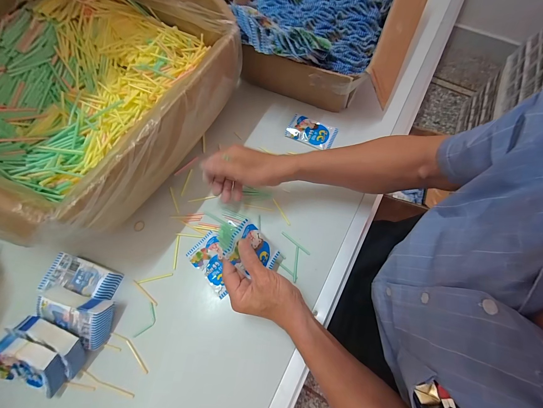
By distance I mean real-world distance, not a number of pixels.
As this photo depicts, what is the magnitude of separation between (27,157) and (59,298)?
0.717 ft

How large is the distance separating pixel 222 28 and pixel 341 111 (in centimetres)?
30.8

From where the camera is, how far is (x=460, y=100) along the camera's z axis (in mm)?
1539

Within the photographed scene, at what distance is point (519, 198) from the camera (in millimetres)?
213

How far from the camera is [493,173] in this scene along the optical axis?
22.9 centimetres

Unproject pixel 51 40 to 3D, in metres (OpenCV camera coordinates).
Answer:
(-0.366, -0.272, 0.397)

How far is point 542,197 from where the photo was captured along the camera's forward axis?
19.2 centimetres

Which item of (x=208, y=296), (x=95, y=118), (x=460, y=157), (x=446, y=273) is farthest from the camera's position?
(x=208, y=296)

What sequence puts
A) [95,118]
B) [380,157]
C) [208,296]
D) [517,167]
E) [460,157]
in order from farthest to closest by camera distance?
[208,296] → [95,118] → [380,157] → [460,157] → [517,167]

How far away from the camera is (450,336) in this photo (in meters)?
0.213

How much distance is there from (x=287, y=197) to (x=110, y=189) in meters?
0.292

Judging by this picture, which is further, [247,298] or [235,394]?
[235,394]

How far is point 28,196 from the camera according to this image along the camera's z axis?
0.889ft

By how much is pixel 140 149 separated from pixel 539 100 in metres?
0.426

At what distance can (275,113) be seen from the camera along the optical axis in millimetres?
547

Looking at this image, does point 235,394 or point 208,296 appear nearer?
point 235,394

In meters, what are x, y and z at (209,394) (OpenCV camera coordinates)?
(-0.107, 0.330, 0.414)

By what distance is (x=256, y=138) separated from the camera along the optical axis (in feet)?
1.744

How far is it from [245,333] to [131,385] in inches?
7.95

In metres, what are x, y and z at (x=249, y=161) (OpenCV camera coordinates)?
(-0.033, -0.063, 0.355)

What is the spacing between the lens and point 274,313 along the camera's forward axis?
31.4 centimetres

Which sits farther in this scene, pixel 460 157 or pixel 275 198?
pixel 275 198

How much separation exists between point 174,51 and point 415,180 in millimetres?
486
